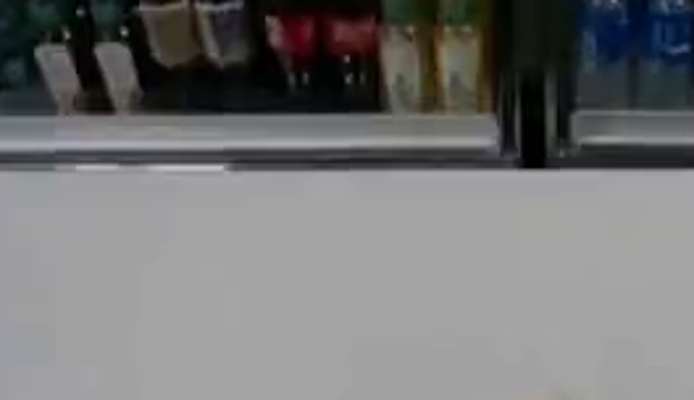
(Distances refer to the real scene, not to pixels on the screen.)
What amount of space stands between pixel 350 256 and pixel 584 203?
8.3 cm

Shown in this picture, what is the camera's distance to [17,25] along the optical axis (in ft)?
3.922

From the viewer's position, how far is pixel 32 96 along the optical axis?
123.8 centimetres

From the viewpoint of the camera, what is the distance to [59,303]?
0.951 feet

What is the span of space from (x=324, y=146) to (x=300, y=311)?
86.7cm

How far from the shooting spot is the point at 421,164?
113.2 centimetres

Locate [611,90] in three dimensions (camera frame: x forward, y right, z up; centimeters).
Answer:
(107.2, 33.2, 13.9)

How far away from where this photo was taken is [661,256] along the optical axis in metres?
0.271

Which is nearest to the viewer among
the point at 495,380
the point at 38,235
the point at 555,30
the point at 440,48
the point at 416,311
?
the point at 495,380

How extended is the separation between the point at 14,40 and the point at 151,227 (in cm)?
96.7

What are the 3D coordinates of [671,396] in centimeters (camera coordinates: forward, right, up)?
(22.4, 8.8, -5.3)

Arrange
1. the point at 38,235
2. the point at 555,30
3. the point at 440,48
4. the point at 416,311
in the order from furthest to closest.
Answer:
1. the point at 440,48
2. the point at 555,30
3. the point at 38,235
4. the point at 416,311

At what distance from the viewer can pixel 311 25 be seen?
110.9 cm

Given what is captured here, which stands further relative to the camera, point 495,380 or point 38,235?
point 38,235

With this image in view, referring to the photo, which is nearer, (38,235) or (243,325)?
(243,325)

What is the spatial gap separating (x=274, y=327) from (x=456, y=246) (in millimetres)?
65

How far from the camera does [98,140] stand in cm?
120.0

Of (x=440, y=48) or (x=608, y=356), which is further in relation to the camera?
(x=440, y=48)

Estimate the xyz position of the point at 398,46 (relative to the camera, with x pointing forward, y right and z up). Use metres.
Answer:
(1.102, 0.068, 0.188)

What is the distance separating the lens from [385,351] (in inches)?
9.99

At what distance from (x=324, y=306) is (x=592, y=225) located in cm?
9.5

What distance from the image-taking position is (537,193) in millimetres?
308

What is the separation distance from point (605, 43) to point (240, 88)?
18.43 inches
